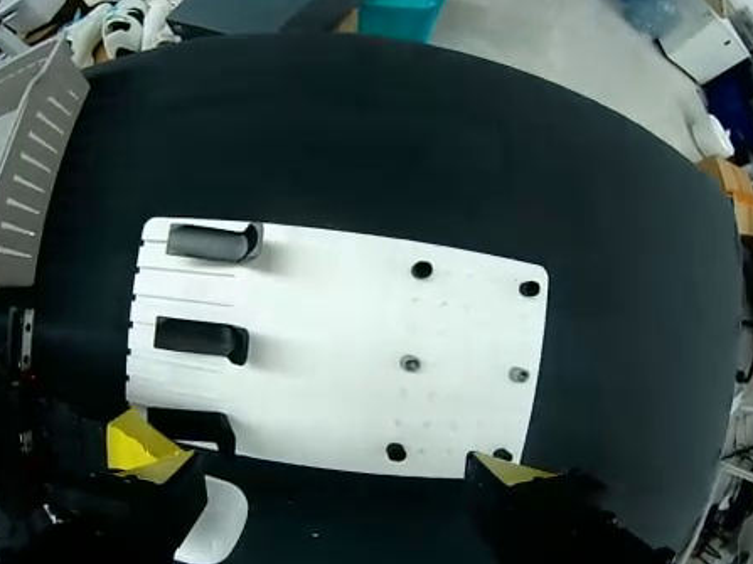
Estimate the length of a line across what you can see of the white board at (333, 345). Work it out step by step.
Actual span ≈ 15.9 cm
Edge pixels: (319, 467), (347, 233)
Span in the image = √((347 − 319)² + (467 − 233)²) = 236 px
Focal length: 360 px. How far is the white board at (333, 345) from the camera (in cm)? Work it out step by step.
Distance from the camera = focal length × actual span ÷ span in the image = 360 × 15.9 ÷ 236 = 24.3 cm
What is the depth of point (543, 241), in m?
0.234
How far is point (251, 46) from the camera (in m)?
0.235
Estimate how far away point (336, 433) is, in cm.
22.9
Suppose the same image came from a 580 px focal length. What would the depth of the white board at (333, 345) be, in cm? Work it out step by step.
Distance from the camera = focal length × actual span ÷ span in the image = 580 × 15.9 ÷ 236 = 39.1 cm
